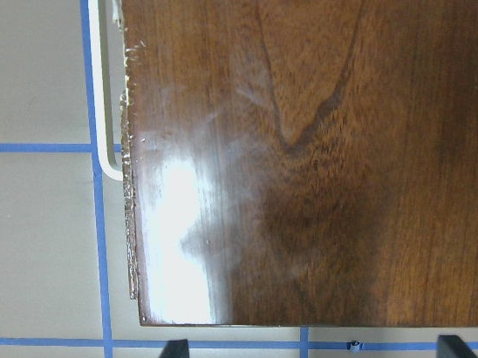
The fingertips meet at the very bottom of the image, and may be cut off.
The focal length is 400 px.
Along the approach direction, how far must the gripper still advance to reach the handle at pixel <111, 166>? 15.1 cm
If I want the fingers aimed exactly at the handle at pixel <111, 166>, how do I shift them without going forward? Left: 14.0 cm; up: 6.7 cm
